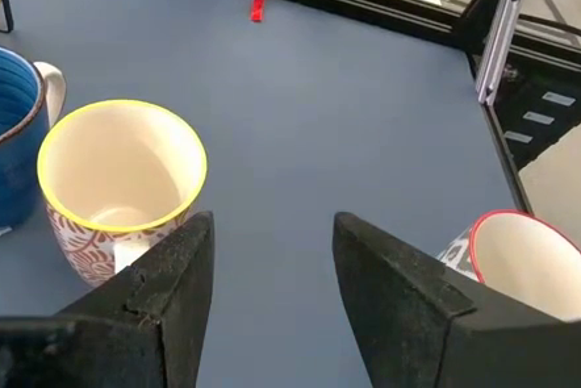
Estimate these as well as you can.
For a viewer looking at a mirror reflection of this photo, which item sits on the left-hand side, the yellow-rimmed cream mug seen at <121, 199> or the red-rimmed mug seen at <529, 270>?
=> The red-rimmed mug.
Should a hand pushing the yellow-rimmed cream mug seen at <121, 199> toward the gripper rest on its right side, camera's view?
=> No.
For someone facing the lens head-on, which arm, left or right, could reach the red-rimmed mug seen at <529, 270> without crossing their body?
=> Left.
